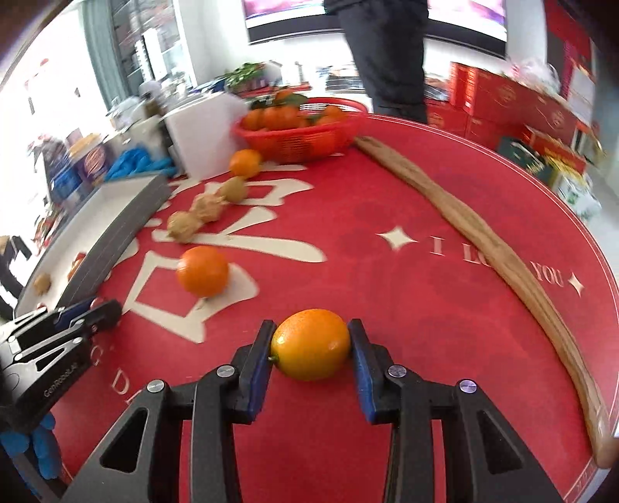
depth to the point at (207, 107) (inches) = 8
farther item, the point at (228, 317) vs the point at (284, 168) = point at (284, 168)
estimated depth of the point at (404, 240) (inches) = 7
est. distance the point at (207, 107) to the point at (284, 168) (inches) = 5
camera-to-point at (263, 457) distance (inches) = 4
